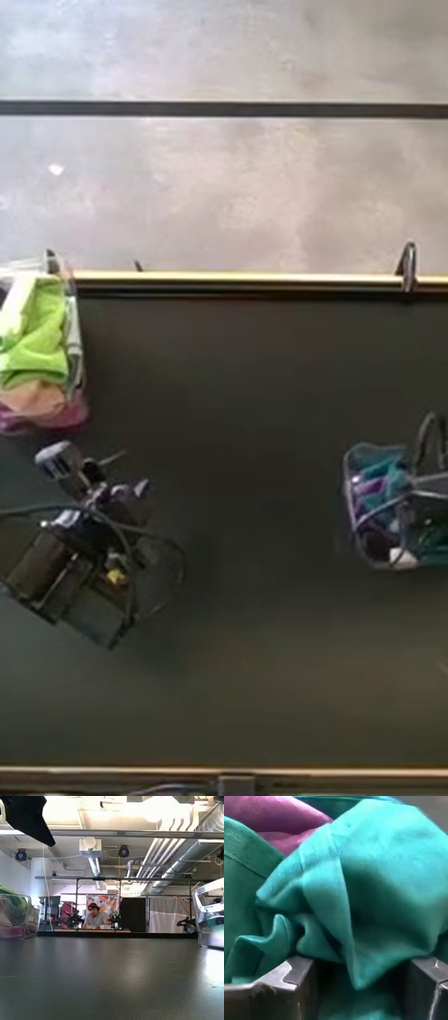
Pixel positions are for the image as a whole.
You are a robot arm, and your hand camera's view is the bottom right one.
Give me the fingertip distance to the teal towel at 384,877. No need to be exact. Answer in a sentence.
The teal towel at 384,877 is located 4 cm from the end effector's fingertips.
